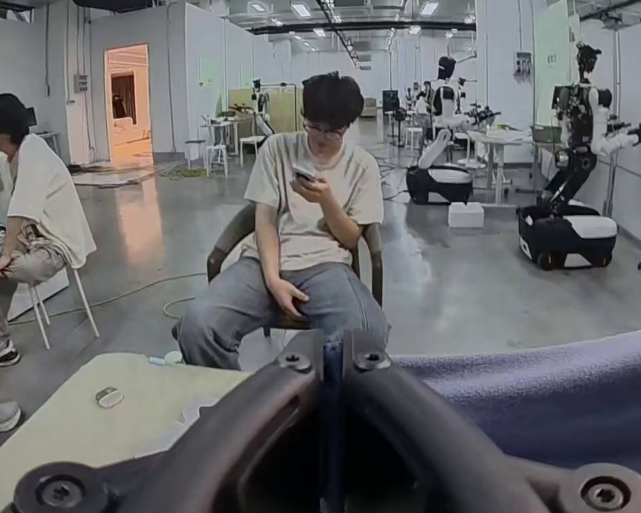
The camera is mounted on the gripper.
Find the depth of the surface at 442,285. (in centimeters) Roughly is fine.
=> 242 cm
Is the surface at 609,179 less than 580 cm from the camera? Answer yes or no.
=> Yes
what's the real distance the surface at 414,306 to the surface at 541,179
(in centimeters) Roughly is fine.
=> 328 cm
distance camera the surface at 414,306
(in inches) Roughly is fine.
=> 88 in
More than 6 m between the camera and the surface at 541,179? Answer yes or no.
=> No
